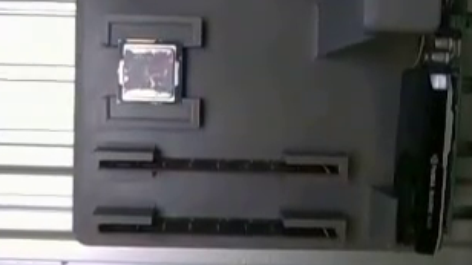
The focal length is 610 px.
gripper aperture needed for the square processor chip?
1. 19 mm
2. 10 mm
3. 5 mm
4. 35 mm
4.
